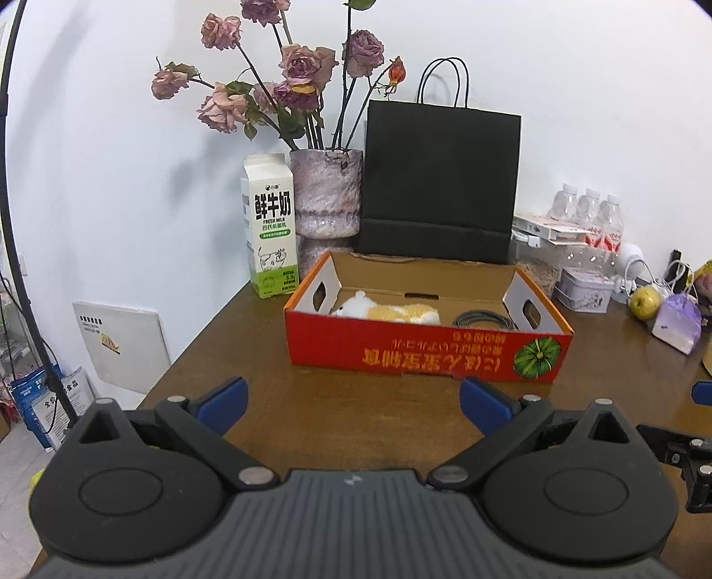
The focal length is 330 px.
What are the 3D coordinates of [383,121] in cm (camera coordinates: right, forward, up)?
(4.6, 47.7, 27.9)

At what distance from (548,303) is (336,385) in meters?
0.292

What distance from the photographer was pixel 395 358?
0.357 meters

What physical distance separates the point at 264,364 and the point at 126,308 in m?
0.713

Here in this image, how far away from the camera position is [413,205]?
522mm

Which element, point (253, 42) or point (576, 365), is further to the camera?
point (253, 42)

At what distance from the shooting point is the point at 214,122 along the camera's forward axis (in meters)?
0.379

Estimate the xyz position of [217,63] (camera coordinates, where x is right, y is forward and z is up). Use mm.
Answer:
(-292, 535, 496)

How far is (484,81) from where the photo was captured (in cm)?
50.7

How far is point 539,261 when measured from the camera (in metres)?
0.536

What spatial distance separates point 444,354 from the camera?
34.6 centimetres

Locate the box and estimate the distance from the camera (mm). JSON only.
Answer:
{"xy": [418, 352], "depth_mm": 350}

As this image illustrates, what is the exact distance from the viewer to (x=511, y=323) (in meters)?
0.454

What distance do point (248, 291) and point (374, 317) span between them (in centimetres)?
28.6

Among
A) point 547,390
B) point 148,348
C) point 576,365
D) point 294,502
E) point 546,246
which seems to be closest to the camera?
point 294,502

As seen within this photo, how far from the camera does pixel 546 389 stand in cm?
33.7

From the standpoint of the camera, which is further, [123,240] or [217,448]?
[123,240]

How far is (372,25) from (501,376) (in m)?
0.644
